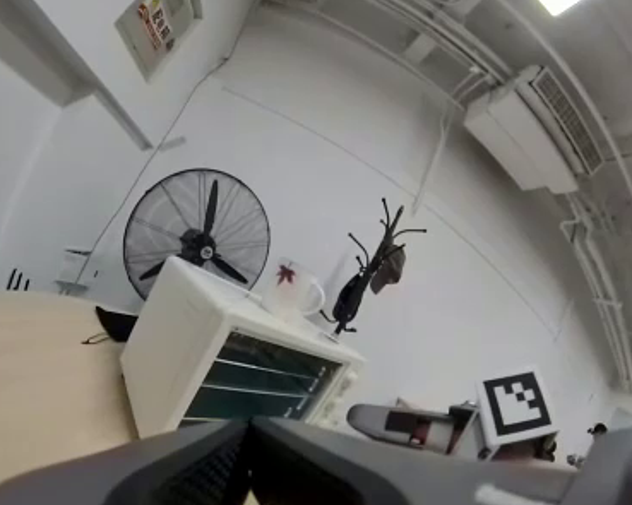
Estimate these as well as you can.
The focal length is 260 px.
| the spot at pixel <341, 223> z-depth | 183.7 centimetres |
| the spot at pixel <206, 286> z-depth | 33.3 centimetres |
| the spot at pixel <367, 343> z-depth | 187.2 centimetres |
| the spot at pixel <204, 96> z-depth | 158.8 centimetres |
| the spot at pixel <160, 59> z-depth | 103.3 centimetres |
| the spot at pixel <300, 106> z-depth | 180.7 centimetres |
